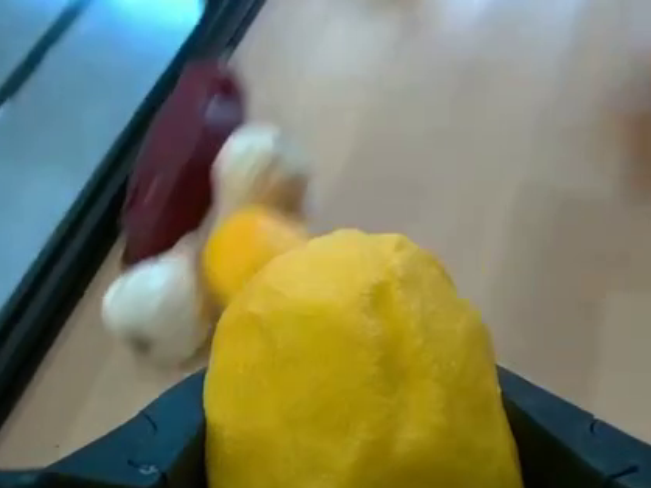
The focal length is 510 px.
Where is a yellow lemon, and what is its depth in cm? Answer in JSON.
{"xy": [355, 390], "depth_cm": 6.6}
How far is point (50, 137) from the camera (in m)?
1.478
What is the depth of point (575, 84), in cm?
28.6
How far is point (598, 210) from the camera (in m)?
0.250
